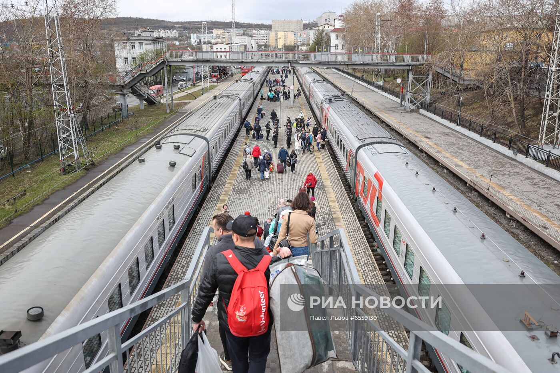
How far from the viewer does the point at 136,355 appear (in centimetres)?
386

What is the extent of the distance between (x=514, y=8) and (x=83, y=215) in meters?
27.8

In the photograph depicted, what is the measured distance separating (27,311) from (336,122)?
1840 cm

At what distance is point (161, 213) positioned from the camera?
11.7 metres

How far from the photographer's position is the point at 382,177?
13117 mm

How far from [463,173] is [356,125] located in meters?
5.71

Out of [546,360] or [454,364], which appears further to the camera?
[454,364]

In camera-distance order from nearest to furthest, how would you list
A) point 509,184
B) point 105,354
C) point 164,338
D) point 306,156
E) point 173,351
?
1. point 164,338
2. point 173,351
3. point 105,354
4. point 509,184
5. point 306,156

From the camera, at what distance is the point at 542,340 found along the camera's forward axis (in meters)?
5.68

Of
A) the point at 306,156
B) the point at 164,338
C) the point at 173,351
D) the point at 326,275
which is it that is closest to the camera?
the point at 164,338

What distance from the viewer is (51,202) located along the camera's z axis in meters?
19.1

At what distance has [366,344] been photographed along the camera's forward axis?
4.87 m

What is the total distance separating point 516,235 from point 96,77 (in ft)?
105

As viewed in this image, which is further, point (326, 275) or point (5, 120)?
point (5, 120)

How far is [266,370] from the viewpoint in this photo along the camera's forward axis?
231 inches

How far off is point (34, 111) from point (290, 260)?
27882 millimetres

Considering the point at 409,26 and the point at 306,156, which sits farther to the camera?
the point at 409,26

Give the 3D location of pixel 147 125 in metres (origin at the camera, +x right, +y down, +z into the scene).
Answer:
(-10.62, -4.87, 35.62)

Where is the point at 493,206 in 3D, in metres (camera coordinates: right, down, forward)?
(8.66, 0.83, 18.09)

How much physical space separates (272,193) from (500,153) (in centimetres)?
1434

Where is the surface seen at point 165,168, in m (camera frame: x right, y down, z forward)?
(-3.62, -0.58, 13.98)

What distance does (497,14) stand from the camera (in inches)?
1158

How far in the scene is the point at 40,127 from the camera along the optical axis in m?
28.1
